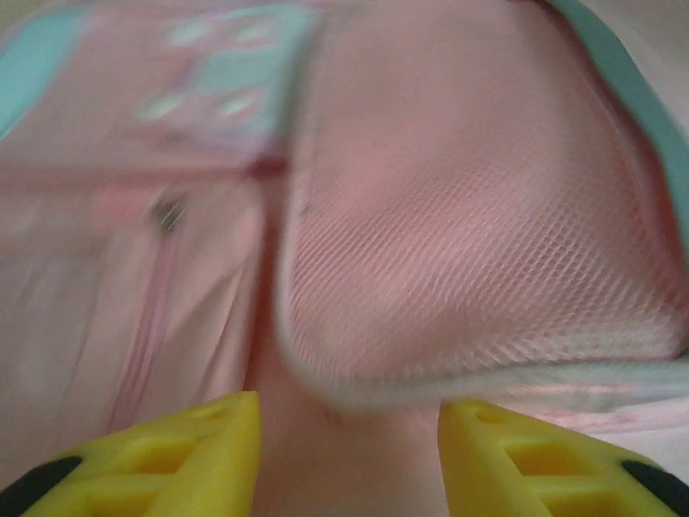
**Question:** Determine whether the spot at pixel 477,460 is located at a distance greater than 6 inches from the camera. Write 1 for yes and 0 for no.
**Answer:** 0

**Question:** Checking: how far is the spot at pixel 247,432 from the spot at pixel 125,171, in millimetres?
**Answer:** 150 millimetres

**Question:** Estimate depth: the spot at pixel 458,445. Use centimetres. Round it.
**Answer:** 8 centimetres

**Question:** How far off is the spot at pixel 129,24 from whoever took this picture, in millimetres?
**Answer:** 236 millimetres

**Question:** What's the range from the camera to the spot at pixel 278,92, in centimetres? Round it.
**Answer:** 21 centimetres

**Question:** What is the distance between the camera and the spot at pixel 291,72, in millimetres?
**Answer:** 212 millimetres

